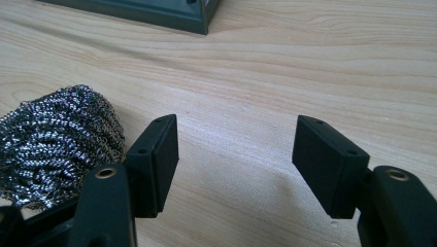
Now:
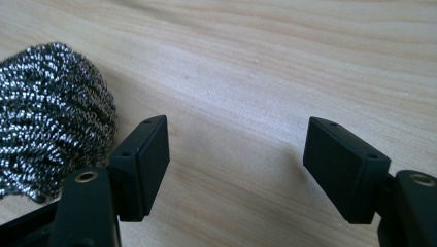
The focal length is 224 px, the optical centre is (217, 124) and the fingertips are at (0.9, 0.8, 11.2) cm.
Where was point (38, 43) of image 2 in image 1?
[67, 86]
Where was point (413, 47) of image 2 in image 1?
[388, 79]
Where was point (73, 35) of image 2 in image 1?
[95, 82]
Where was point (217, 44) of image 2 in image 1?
[214, 84]
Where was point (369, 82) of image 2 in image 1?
[351, 110]
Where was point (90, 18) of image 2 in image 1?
[109, 68]
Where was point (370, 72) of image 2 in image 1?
[351, 101]
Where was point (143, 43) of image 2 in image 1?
[152, 86]
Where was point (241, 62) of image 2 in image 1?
[235, 97]
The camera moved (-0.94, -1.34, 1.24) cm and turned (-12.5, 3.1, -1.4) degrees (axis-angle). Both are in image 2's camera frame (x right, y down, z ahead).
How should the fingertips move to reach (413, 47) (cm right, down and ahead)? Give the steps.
Same point in image 1: (388, 79)
Lens distortion: small
Without the rotation = (388, 79) rotated by (12.5, -3.1, 1.4) degrees = (382, 32)
Disparity in x = 382 - 413 = -31 px
Pixels from centre = 382 - 217 = 165 px
Depth = (focal length * move right - pixels from centre * move ahead) / disparity = (224 * (-0.94) - 165 * 1.24) / (-31) = (-210.56 - 204.6) / (-31) = -415.16 / (-31) = 13.4 cm
Right of the camera = (x - centre x) * depth / focal length = (413 - 217) * 13.4 / 224 = 11.7 cm
Down from the camera = (y - centre y) * depth / focal length = (47 - 124) * 13.4 / 224 = -4.6 cm
From the fingertips = (right, down, depth) - fingertips = (11.7, -4.6, 13.4) - (0.9, 0.8, 11.2) = (10.8, -5.4, 2.2) cm
If I closed now, would that point be between the fingertips? no
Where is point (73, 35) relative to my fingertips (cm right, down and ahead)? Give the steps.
Same point in image 1: (95, 82)
Lens distortion: small
Without the rotation = (95, 82) rotated by (12.5, -3.1, 1.4) degrees = (71, 22)
Disparity in y = 22 - 35 = -13 px
Pixels from centre = 22 - 124 = -102 px
Depth = (focal length * move down - pixels from centre * move ahead) / disparity = (224 * (-1.34) - (-102) * 1.24) / (-13) = (-300.16 - (-126.48)) / (-13) = -173.68 / (-13) = 13.4 cm
Right of the camera = (x - centre x) * depth / focal length = (73 - 217) * 13.4 / 224 = -8.6 cm
Down from the camera = (y - centre y) * depth / focal length = (35 - 124) * 13.4 / 224 = -5.3 cm
From the fingertips = (right, down, depth) - fingertips = (-8.6, -5.3, 13.4) - (0.9, 0.8, 11.2) = (-9.5, -6.1, 2.2) cm
If I closed now, would that point be between the fingertips? no
